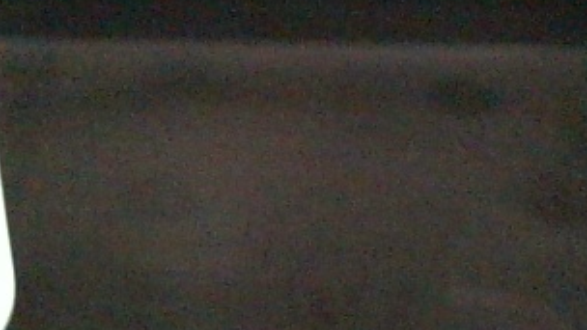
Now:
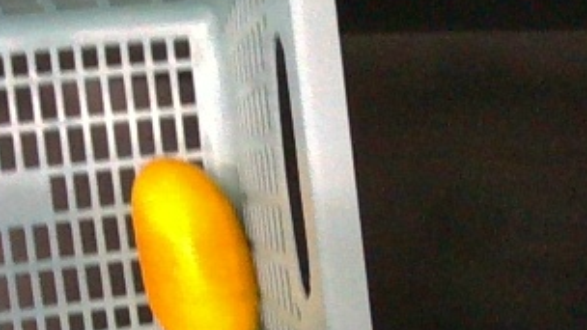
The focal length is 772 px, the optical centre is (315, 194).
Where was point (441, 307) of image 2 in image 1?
[135, 271]
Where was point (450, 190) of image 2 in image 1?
[151, 172]
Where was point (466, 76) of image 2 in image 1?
[172, 77]
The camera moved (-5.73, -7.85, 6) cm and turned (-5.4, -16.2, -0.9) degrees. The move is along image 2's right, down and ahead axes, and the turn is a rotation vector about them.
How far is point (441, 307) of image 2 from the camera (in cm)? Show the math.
Same point in image 1: (135, 271)
Lens distortion: small
With the camera's turn undone = (135, 271) rotated by (5.4, 16.2, 0.9) degrees = (356, 195)
Parallax in y = 195 - 307 = -112 px
Pixels from centre = 195 - 194 = 1 px
Depth = (focal length × move down - pixels from centre × move ahead) / parallax = (772 × (-7.85) - 1 × 6) / (-112) = (-6060.2 - 6) / (-112) = -6066.2 / (-112) = 54.2 cm
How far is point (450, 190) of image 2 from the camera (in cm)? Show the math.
Same point in image 1: (151, 172)
Lens distortion: small
With the camera's turn undone = (151, 172) rotated by (5.4, 16.2, 0.9) degrees = (372, 99)
Parallax in y = 99 - 190 = -91 px
Pixels from centre = 99 - 194 = -95 px
Depth = (focal length × move down - pixels from centre × move ahead) / parallax = (772 × (-7.85) - (-95) × 6) / (-91) = (-6060.2 - (-570)) / (-91) = -5490.2 / (-91) = 60.3 cm
